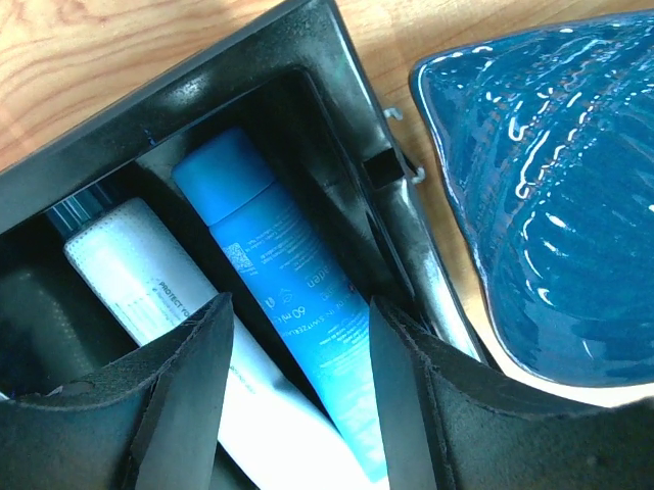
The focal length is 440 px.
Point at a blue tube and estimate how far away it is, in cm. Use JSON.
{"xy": [300, 286], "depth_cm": 14.7}
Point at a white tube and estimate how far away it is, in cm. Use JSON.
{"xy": [279, 438], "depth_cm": 17.3}
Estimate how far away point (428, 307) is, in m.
0.108
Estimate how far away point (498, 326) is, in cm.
17.9
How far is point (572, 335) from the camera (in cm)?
19.8
